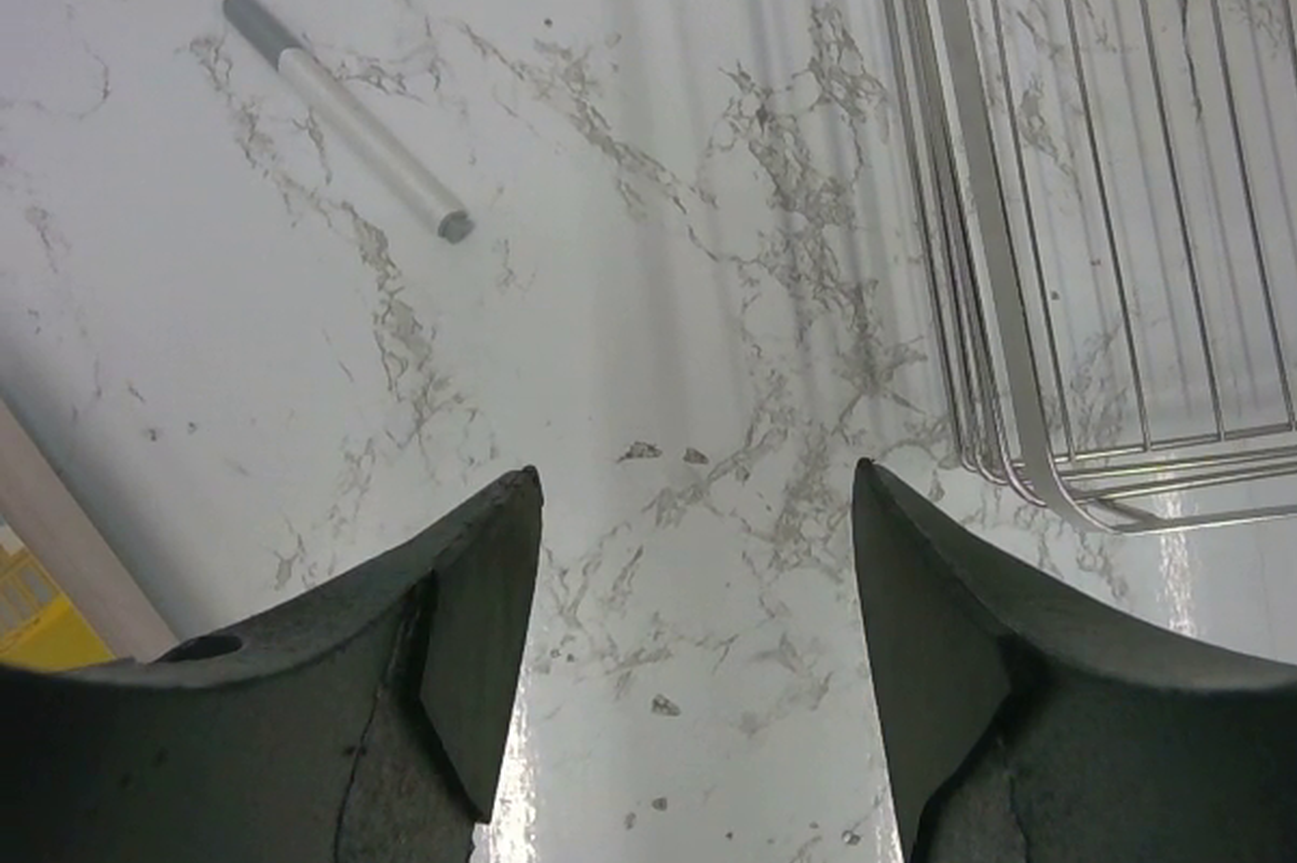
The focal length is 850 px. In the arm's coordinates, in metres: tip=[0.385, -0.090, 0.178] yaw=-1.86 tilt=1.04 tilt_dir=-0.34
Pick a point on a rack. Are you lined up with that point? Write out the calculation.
Rack: pixel (1134, 44)
Spot straight below the gripper: (665, 502)
Offset right in the picture ≈ 0.195 m
Offset up in the picture ≈ 0.187 m
Picture right, in the arm's axes = (cos(yaw), sin(yaw)) = (cos(-1.86), sin(-1.86)) = (-0.285, -0.958)
Picture up, in the arm's axes = (-sin(yaw), cos(yaw)) = (0.958, -0.285)
Move = offset right * picture right + offset up * picture up = 0.195 * (-0.285, -0.958) + 0.187 * (0.958, -0.285) = (0.124, -0.240) m
Goal = tip + move = (0.385, -0.090) + (0.124, -0.240) = (0.509, -0.330) m
Length of the move = sqrt(0.124^2 + (-0.240)^2) = 0.270 m
Lined up (within 0.02 m)? 0.270 >= 0.02, so no
